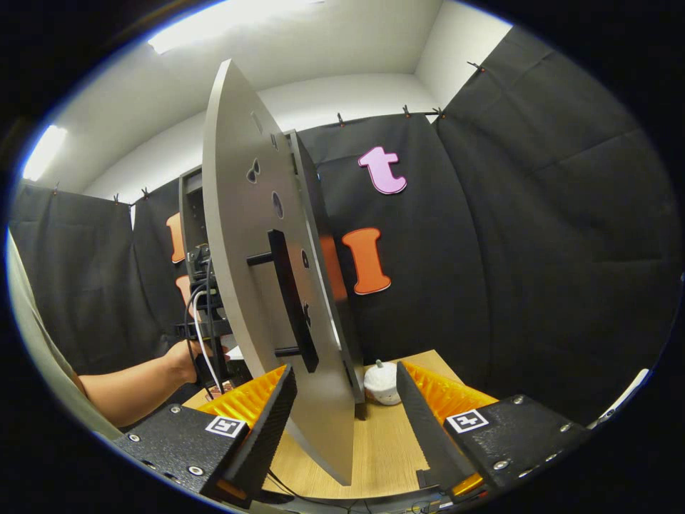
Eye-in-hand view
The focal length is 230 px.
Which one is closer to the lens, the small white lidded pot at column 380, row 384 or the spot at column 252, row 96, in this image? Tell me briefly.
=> Looks like the spot at column 252, row 96.
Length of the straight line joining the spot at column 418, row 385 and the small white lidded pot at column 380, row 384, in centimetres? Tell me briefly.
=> About 42.8cm.
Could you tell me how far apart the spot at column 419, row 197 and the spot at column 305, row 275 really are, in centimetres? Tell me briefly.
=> 62.6cm or so.
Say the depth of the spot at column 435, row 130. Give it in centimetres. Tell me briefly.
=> Estimated at 84.8cm.
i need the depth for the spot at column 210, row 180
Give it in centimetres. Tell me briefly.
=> Roughly 13.7cm from the viewpoint.
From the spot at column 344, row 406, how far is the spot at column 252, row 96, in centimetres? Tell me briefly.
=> Looks like 56.7cm.
